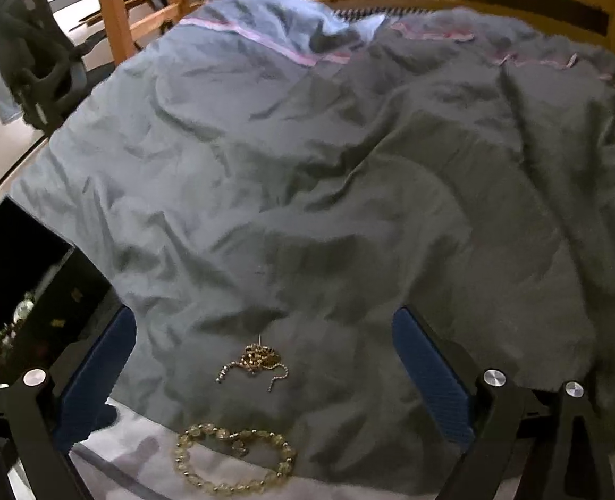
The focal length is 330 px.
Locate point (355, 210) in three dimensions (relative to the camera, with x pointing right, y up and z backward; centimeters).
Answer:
(3.7, 2.9, -24.7)

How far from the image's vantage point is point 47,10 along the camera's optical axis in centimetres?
68.5

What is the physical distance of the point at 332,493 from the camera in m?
0.140

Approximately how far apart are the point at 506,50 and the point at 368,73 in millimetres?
275

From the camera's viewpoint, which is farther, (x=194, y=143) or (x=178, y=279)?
(x=194, y=143)

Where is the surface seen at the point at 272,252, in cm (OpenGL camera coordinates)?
(-2.4, -0.2, -22.3)

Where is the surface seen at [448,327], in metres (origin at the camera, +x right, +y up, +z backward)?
(0.082, -0.045, -0.173)

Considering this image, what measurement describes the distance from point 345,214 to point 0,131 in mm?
2184

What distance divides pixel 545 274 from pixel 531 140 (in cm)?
15.3

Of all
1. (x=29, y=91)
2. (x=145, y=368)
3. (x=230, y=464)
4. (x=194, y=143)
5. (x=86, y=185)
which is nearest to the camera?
(x=230, y=464)

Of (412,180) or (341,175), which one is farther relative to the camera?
(341,175)

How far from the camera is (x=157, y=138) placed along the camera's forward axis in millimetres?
321

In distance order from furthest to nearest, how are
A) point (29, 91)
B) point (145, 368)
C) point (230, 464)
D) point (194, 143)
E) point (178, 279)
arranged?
point (29, 91), point (194, 143), point (178, 279), point (145, 368), point (230, 464)

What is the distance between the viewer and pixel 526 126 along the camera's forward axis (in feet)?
0.839

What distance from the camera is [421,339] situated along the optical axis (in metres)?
0.093

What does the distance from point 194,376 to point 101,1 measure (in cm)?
70.0

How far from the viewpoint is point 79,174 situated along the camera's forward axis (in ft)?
0.897

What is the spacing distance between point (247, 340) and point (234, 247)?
0.214ft

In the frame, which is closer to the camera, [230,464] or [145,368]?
[230,464]

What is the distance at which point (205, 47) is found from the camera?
1.272 ft

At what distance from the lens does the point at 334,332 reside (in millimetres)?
200

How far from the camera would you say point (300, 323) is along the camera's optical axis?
0.205 m

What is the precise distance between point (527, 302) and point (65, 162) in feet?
1.429
